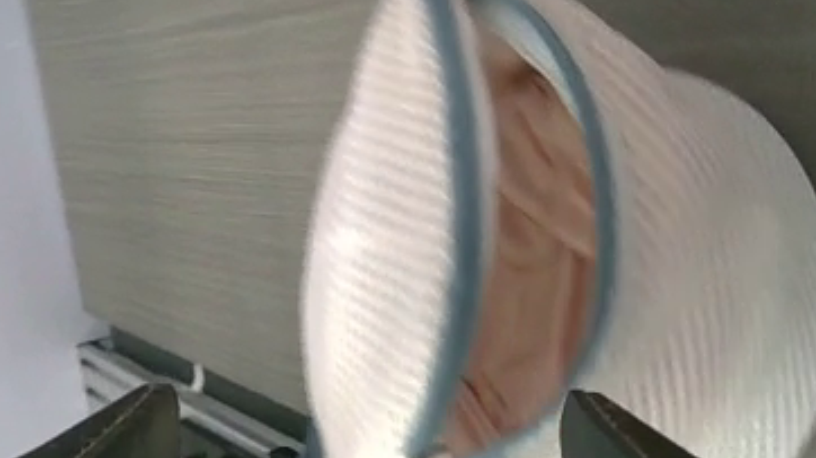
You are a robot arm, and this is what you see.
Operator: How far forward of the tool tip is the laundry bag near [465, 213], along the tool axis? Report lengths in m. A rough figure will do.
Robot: 0.05 metres
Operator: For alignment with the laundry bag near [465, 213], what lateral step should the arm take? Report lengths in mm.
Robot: Right: 19 millimetres
